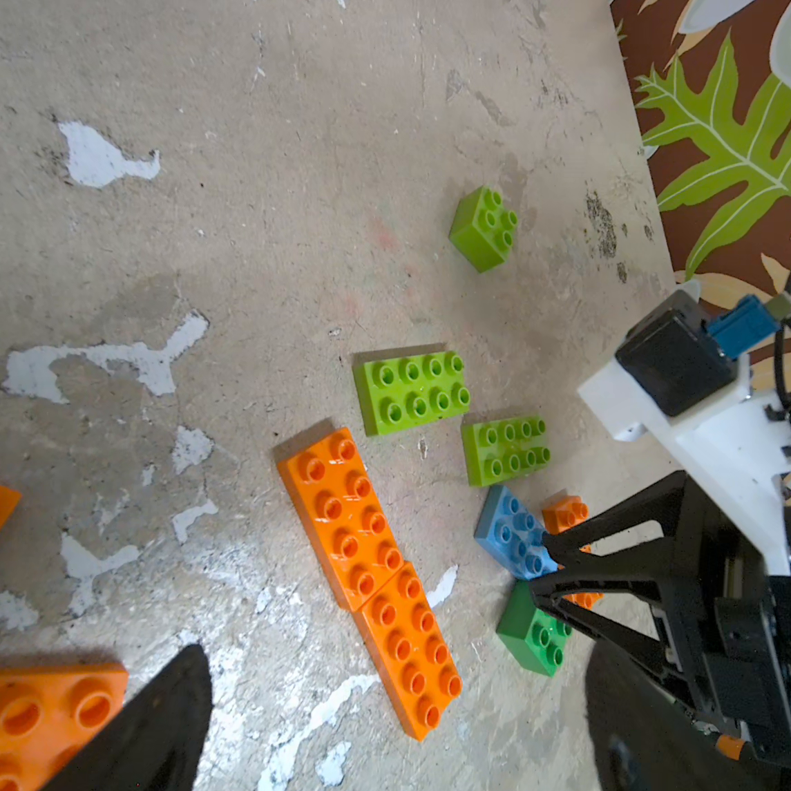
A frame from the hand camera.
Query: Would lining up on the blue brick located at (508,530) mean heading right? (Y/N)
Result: Y.
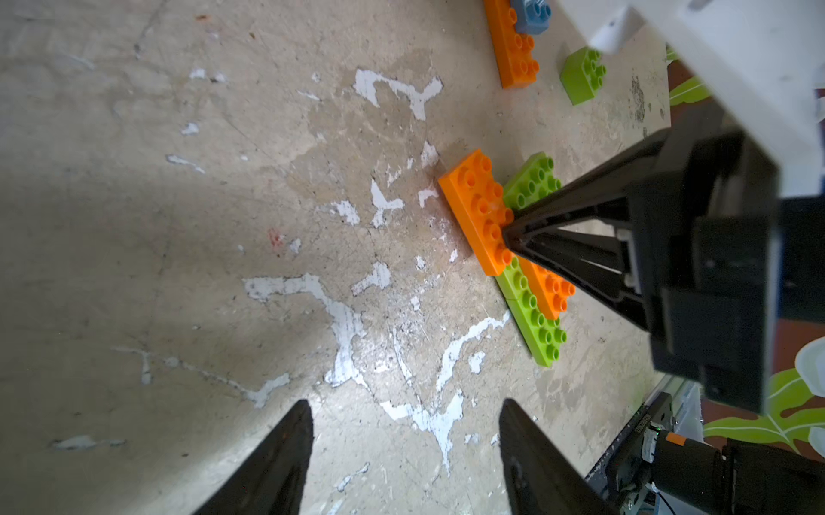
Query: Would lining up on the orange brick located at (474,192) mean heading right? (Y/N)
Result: Y.
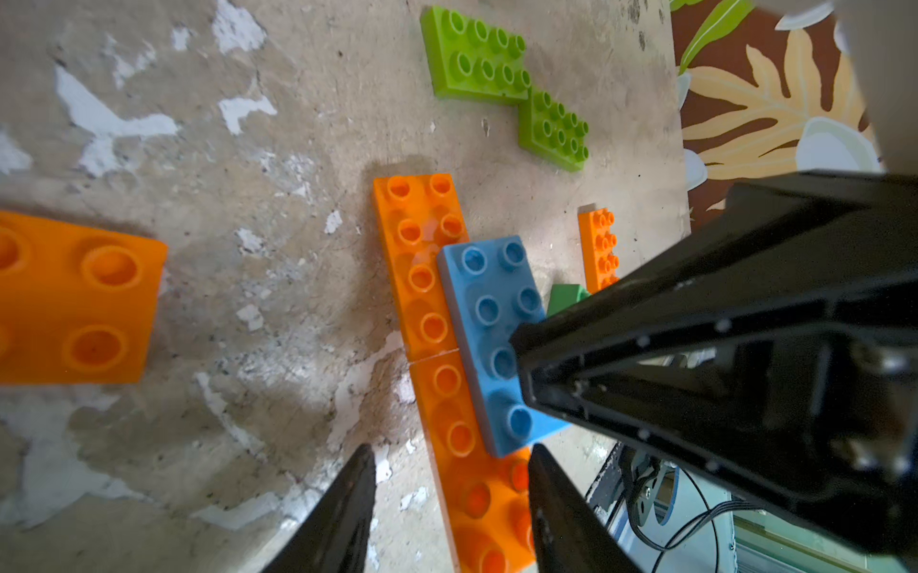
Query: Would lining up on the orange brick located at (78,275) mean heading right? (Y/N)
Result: N.
